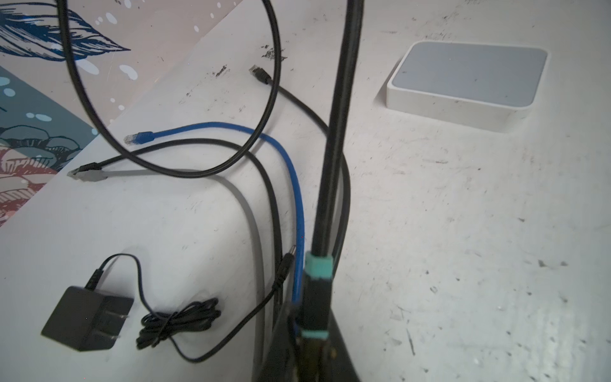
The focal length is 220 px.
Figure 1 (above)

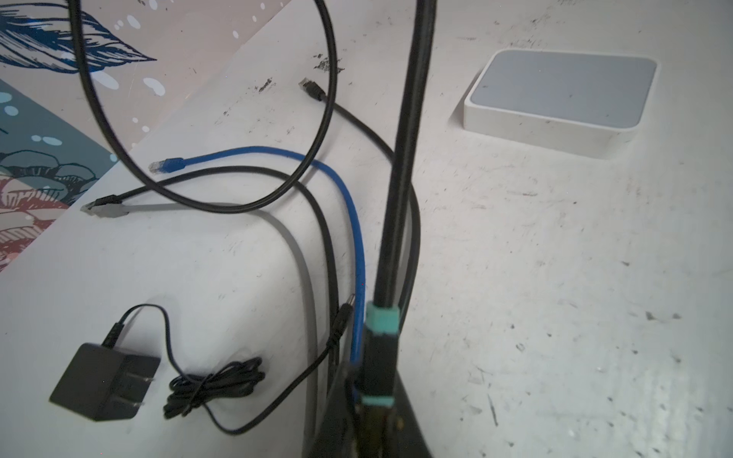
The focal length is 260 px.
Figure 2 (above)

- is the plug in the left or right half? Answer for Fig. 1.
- Left
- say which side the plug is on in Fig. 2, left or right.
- Left
